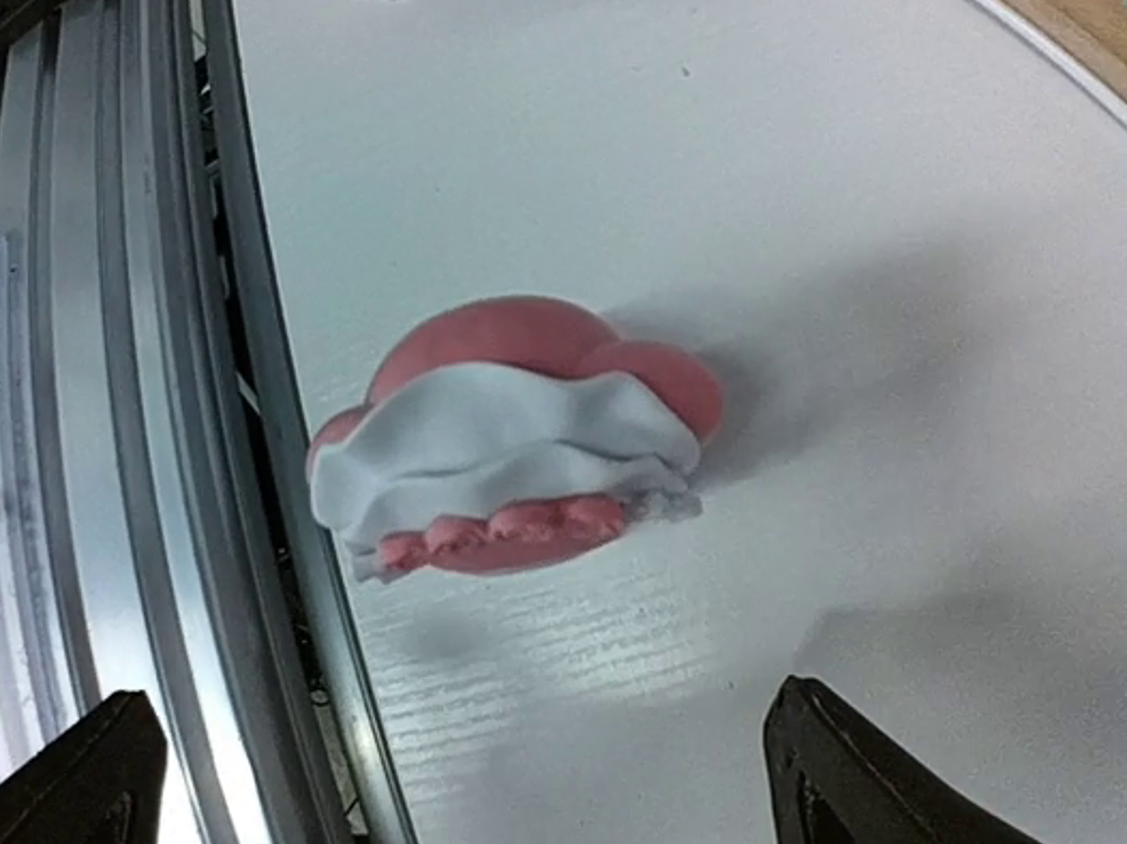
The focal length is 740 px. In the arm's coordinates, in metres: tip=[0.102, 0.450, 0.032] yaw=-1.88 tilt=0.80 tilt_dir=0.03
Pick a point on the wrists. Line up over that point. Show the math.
Wrists: pixel (515, 440)
Where the gripper would land: (527, 698)
Gap right in the picture ~ 0.014 m
Gap up in the picture ~ 0.038 m
Picture right, in the arm's axes = (cos(yaw), sin(yaw)) = (cos(-1.88), sin(-1.88)) = (-0.304, -0.953)
Picture up, in the arm's axes = (-sin(yaw), cos(yaw)) = (0.953, -0.304)
Move = gap right * picture right + gap up * picture up = 0.014 * (-0.304, -0.953) + 0.038 * (0.953, -0.304) = (0.032, -0.025) m
Goal = tip + move = (0.102, 0.450) + (0.032, -0.025) = (0.134, 0.425) m
Distance to move = sqrt(0.032**2 + (-0.025)**2) = 0.041 m
Lined up already (within 0.02 m)? 0.041 >= 0.02, so no
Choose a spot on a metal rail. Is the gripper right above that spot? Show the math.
Metal rail: pixel (118, 386)
Where the gripper would land: (527, 698)
Gap right in the picture ~ -0.097 m
Gap up in the picture ~ 0.067 m
Picture right, in the arm's axes = (cos(yaw), sin(yaw)) = (cos(-1.88), sin(-1.88)) = (-0.304, -0.953)
Picture up, in the arm's axes = (-sin(yaw), cos(yaw)) = (0.953, -0.304)
Move = gap right * picture right + gap up * picture up = -0.097 * (-0.304, -0.953) + 0.067 * (0.953, -0.304) = (0.093, 0.072) m
Goal = tip + move = (0.102, 0.450) + (0.093, 0.072) = (0.195, 0.522) m
Distance to move = sqrt(0.093**2 + 0.072**2) = 0.118 m
Lined up (within 0.02 m)? 0.118 >= 0.02, so no
